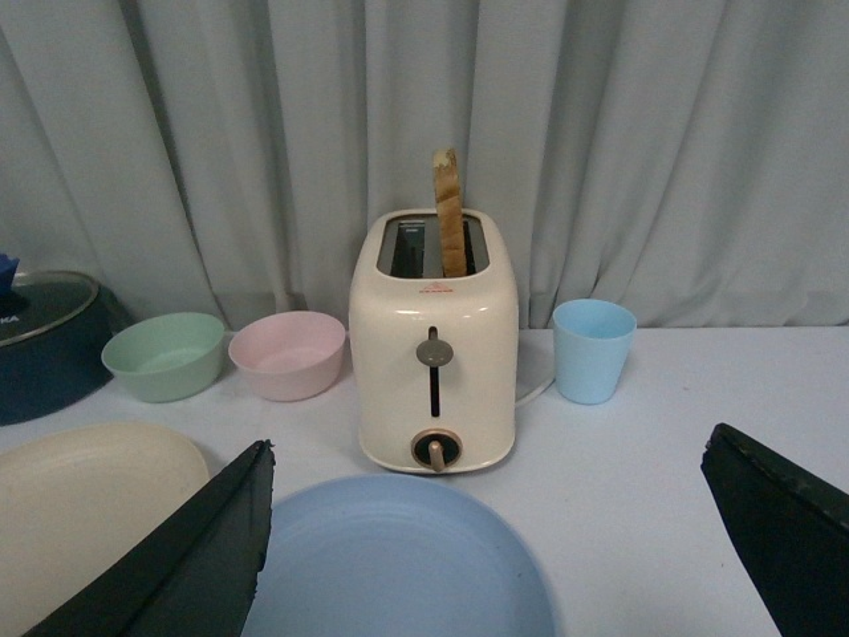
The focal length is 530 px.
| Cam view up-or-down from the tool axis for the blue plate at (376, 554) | Down. |
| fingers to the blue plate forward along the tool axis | 160 millimetres. |
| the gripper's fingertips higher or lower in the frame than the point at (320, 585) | Higher. |
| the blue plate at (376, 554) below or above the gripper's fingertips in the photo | Below. |
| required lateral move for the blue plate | Left. |
